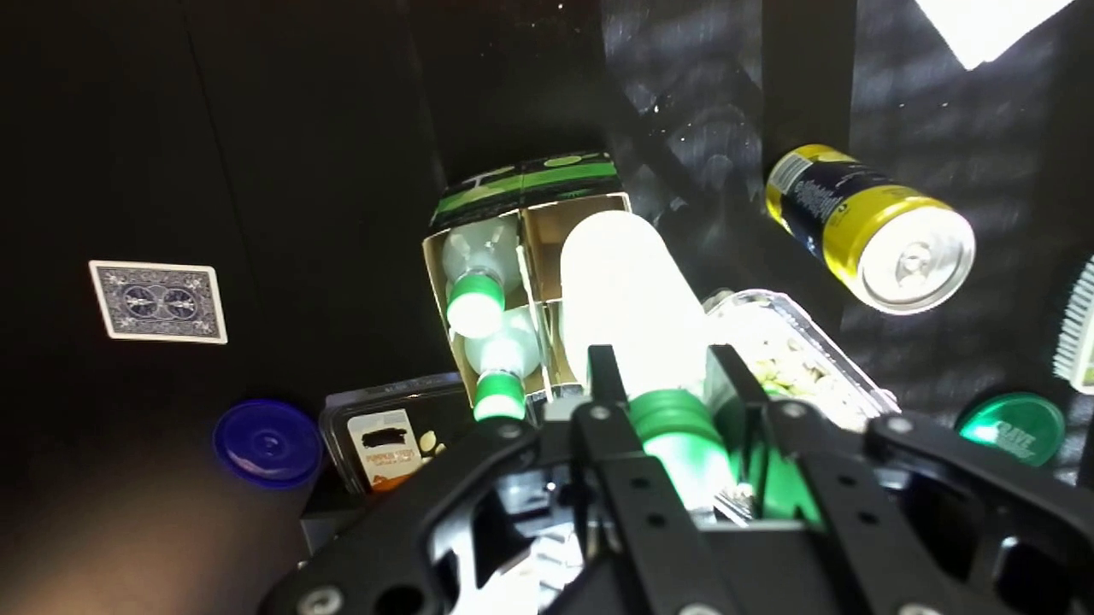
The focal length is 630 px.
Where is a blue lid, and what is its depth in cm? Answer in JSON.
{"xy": [267, 445], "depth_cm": 52.2}
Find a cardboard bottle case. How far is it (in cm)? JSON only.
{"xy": [549, 190], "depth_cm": 34.2}
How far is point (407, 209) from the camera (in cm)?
43.5
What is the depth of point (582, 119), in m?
0.406
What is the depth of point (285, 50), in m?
0.391
